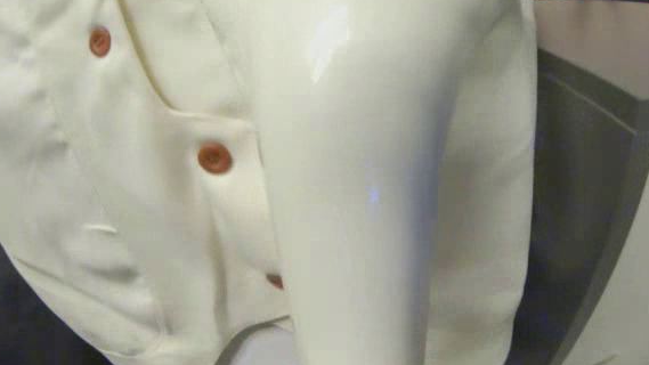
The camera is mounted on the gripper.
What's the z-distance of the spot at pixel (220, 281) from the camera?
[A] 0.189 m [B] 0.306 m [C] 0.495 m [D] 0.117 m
A
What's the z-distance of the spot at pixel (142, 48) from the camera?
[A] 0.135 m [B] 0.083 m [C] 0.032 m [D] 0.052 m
A
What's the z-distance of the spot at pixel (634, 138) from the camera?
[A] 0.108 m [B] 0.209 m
A
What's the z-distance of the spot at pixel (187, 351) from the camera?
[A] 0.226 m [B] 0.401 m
A
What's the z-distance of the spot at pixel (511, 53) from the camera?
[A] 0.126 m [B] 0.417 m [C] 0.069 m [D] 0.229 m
A
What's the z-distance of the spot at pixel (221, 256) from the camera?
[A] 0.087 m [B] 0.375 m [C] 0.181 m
C
